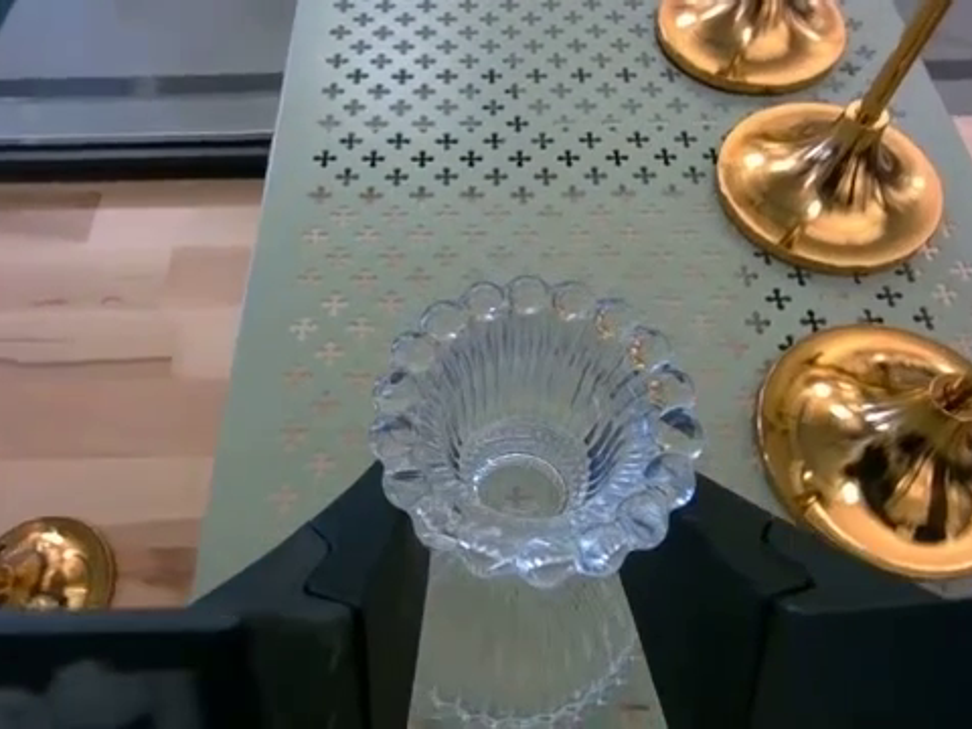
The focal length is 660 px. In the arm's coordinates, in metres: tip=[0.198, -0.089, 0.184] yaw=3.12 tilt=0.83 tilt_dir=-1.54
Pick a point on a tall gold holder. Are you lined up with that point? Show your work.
Tall gold holder: at (892, 432)
Going straight down, the gripper lands at: (524, 542)
Gap right in the image ≈ 0.087 m
Gap up in the image ≈ 0.022 m
Image right, in the arm's axes = (cos(yaw), sin(yaw)) = (cos(3.12), sin(3.12)) = (-1.000, 0.022)
Image up, in the arm's axes = (-sin(yaw), cos(yaw)) = (-0.022, -1.000)
Move = gap right * image right + gap up * image up = 0.087 * (-1.000, 0.022) + 0.022 * (-0.022, -1.000) = (-0.087, -0.020) m
New position = tip + move = (0.198, -0.089) + (-0.087, -0.020) = (0.111, -0.109) m
Length of the move = sqrt((-0.087)^2 + (-0.020)^2) = 0.089 m
Lined up (within 0.02 m)? 0.089 >= 0.02, so no
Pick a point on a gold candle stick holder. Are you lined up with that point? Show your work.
Gold candle stick holder: at (758, 47)
Going straight down, the gripper lands at: (524, 542)
Gap right in the image ≈ 0.087 m
Gap up in the image ≈ 0.170 m
Image right, in the arm's axes = (cos(yaw), sin(yaw)) = (cos(3.12), sin(3.12)) = (-1.000, 0.022)
Image up, in the arm's axes = (-sin(yaw), cos(yaw)) = (-0.022, -1.000)
Move = gap right * image right + gap up * image up = 0.087 * (-1.000, 0.022) + 0.170 * (-0.022, -1.000) = (-0.091, -0.168) m
New position = tip + move = (0.198, -0.089) + (-0.091, -0.168) = (0.107, -0.257) m
Length of the move = sqrt((-0.091)^2 + (-0.168)^2) = 0.191 m
Lined up (within 0.02 m)? 0.191 >= 0.02, so no
